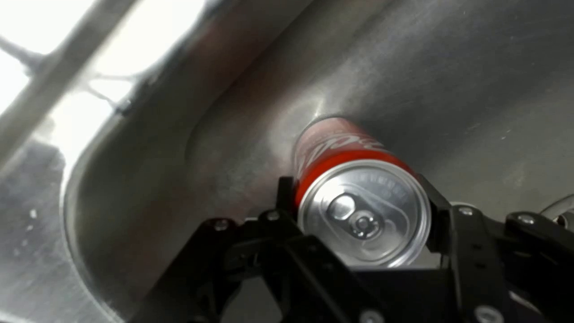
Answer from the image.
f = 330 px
**Question:** how about the can at pixel (363, 215), is it farther than 2.6 inches from the camera
(Y/N)
**Answer:** Y

**Question:** how about pixel (431, 23), is it farther than 5 inches from the camera
(Y/N)
**Answer:** Y

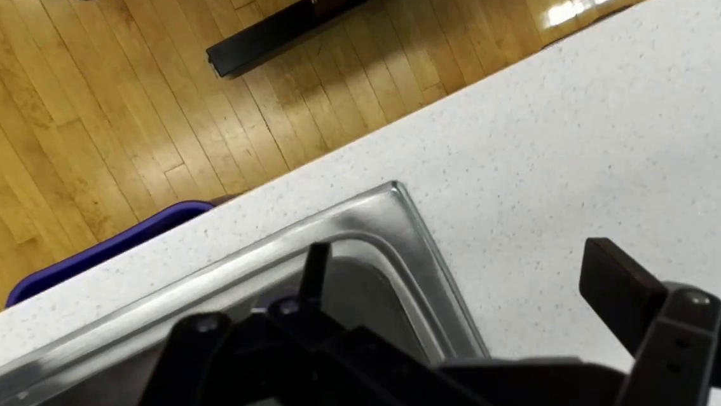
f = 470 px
**Question:** how about pixel (133, 74), is it farther than 26 inches from the camera
(Y/N)
**Answer:** Y

**Question:** how about the counter at pixel (531, 172), is it farther than 30 inches from the camera
(Y/N)
**Answer:** N

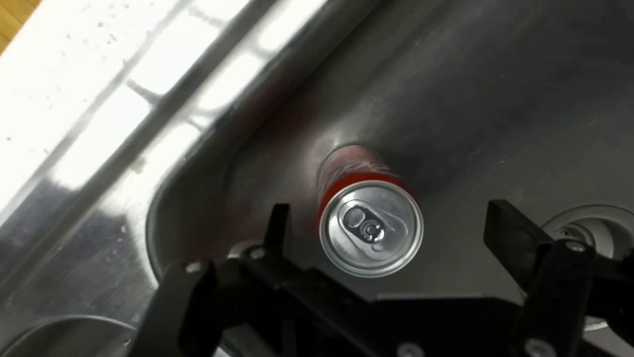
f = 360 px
**Question:** how about the lid at pixel (371, 228), is it farther than 3.8 inches from the camera
(Y/N)
**Answer:** Y

**Question:** how about the drain at pixel (601, 231), is it farther than 5.5 inches from the camera
(Y/N)
**Answer:** Y

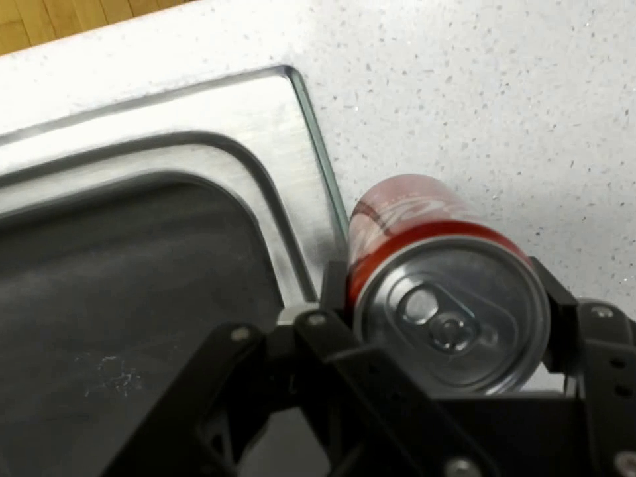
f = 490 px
**Question:** how about the sink at pixel (284, 153), is it farther than 16 inches from the camera
(Y/N)
**Answer:** N

**Question:** how about the counter at pixel (510, 119), is it farther than 20 inches from the camera
(Y/N)
**Answer:** N

